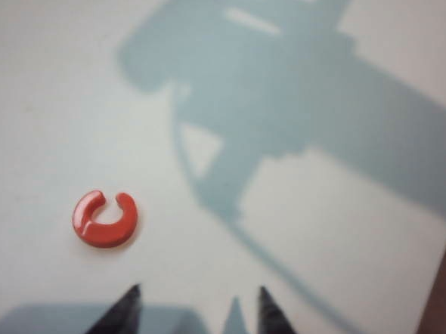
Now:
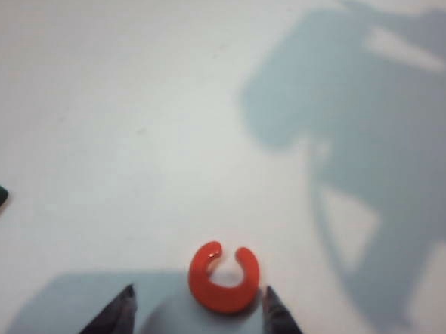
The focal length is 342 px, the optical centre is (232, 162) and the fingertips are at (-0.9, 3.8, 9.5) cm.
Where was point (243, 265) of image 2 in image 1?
[122, 205]
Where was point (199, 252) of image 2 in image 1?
[81, 200]
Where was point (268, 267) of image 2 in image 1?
[147, 212]
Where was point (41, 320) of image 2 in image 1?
out of view
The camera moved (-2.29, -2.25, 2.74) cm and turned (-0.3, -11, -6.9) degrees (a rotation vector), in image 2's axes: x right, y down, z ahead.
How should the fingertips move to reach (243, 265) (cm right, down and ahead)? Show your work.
Match in image 1: (122, 205)
Lens distortion: small
Without the rotation = (122, 205) rotated by (0.3, 11, 6.9) degrees = (187, 192)
Parallax in y = 192 - 265 = -73 px
Pixels from centre = 192 - 162 = 30 px
Depth = (focal length * move down - pixels from centre * move ahead) / parallax = (342 * (-2.25) - 30 * 2.74) / (-73) = (-769.5 - 82.2) / (-73) = -851.7 / (-73) = 11.7 cm
Right of the camera = (x - centre x) * depth / focal length = (243 - 232) * 11.7 / 342 = 0.4 cm
Down from the camera = (y - centre y) * depth / focal length = (265 - 162) * 11.7 / 342 = 3.5 cm
From the fingertips = (right, down, depth) - fingertips = (0.4, 3.5, 11.7) - (-0.9, 3.8, 9.5) = (1.3, -0.3, 2.2) cm
Between the fingers? no
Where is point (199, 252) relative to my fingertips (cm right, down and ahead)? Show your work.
Match in image 1: (81, 200)
Lens distortion: small
Without the rotation = (81, 200) rotated by (0.3, 11, 6.9) degrees = (151, 182)
Parallax in y = 182 - 252 = -70 px
Pixels from centre = 182 - 162 = 20 px
Depth = (focal length * move down - pixels from centre * move ahead) / parallax = (342 * (-2.25) - 20 * 2.74) / (-70) = (-769.5 - 54.8) / (-70) = -824.3 / (-70) = 11.8 cm
Right of the camera = (x - centre x) * depth / focal length = (199 - 232) * 11.8 / 342 = -1.1 cm
Down from the camera = (y - centre y) * depth / focal length = (252 - 162) * 11.8 / 342 = 3.1 cm
From the fingertips = (right, down, depth) - fingertips = (-1.1, 3.1, 11.8) - (-0.9, 3.8, 9.5) = (-0.2, -0.7, 2.3) cm
Between the fingers? no
